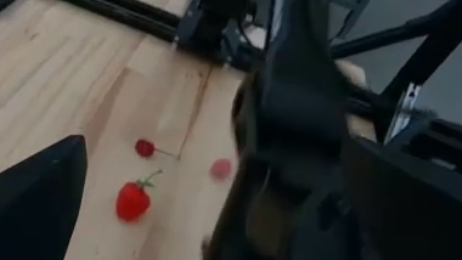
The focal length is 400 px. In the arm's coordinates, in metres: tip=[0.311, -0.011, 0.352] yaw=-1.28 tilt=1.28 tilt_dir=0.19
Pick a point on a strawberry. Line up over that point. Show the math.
Strawberry: at (134, 201)
Spot straight below the gripper: below the image
Gap right in the image: about 0.033 m
Gap up in the image: about 0.219 m
Image right, in the arm's axes = (cos(yaw), sin(yaw)) = (cos(-1.28), sin(-1.28)) = (0.287, -0.958)
Image up, in the arm's axes = (-sin(yaw), cos(yaw)) = (0.958, 0.287)
Move = gap right * image right + gap up * image up = 0.033 * (0.287, -0.958) + 0.219 * (0.958, 0.287) = (0.219, 0.031) m
Target = tip + move = (0.311, -0.011) + (0.219, 0.031) = (0.530, 0.020) m
Length of the move = sqrt(0.219^2 + 0.031^2) = 0.221 m
Lined up to begin with (within 0.02 m)? 0.221 >= 0.02, so no
